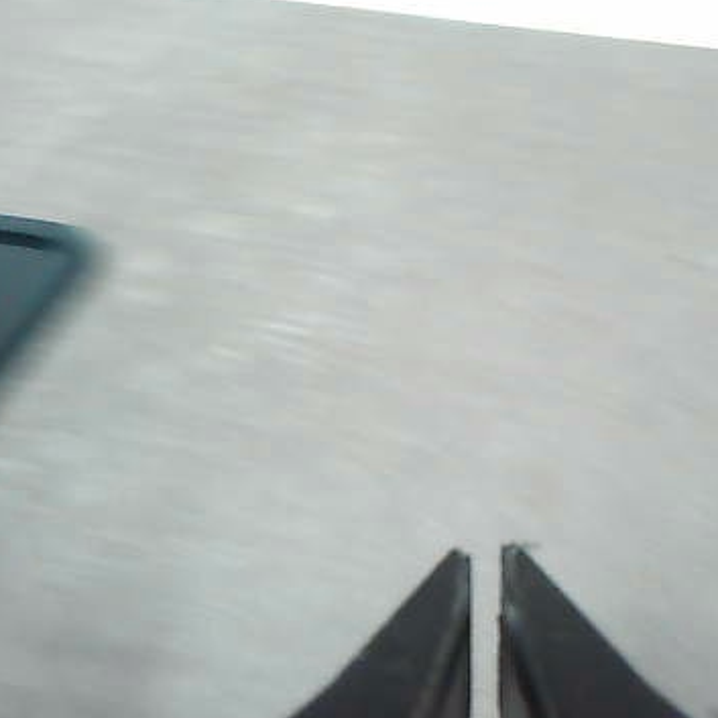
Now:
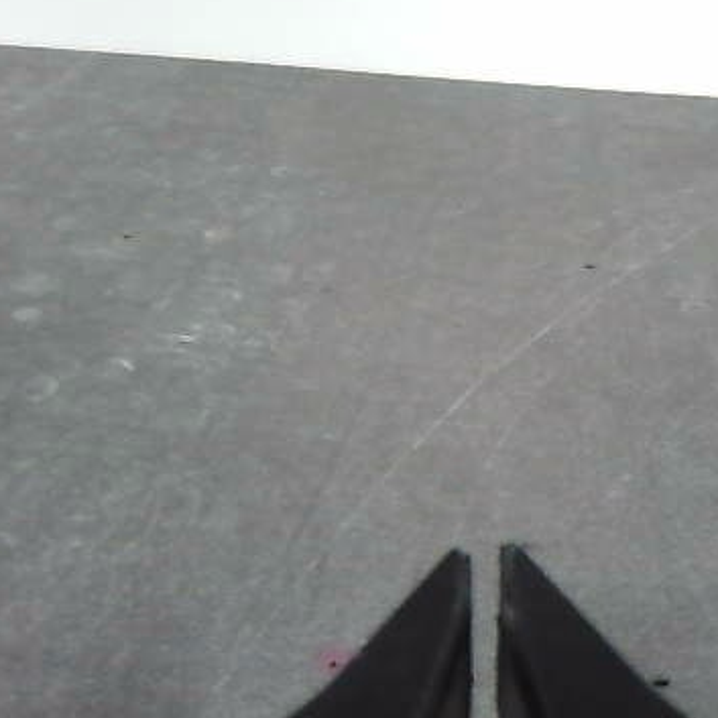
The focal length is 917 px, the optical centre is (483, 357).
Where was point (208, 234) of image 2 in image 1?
[312, 212]
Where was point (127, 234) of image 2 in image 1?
[233, 209]
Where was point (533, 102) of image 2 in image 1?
[636, 64]
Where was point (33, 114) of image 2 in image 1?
[147, 71]
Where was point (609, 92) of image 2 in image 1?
[716, 52]
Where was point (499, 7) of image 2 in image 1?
out of view
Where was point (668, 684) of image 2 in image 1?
out of view
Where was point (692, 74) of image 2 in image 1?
out of view
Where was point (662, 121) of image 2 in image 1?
out of view
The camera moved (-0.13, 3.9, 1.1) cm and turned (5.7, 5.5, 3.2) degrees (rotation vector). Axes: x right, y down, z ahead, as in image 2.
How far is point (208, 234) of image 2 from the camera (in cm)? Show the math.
In image 1: (312, 212)
Lens distortion: small
With the camera's turn undone = (312, 212) rotated by (-5.7, -5.5, -3.2) degrees = (216, 314)
Shift in y = 314 - 234 = 80 px
Pixels from centre = 314 - 357 = -43 px
Depth = (focal length * move down - pixels from centre * move ahead) / shift = (917 * 3.9 - (-43) * 1.1) / 80 = (3576.3 - (-47.3)) / 80 = 3623.6 / 80 = 45.3 cm
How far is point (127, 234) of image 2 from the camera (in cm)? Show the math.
In image 1: (233, 209)
Lens distortion: small
With the camera's turn undone = (233, 209) rotated by (-5.7, -5.5, -3.2) degrees = (133, 315)
Shift in y = 315 - 234 = 81 px
Pixels from centre = 315 - 357 = -42 px
Depth = (focal length * move down - pixels from centre * move ahead) / shift = (917 * 3.9 - (-42) * 1.1) / 81 = (3576.3 - (-46.2)) / 81 = 3622.5 / 81 = 44.7 cm
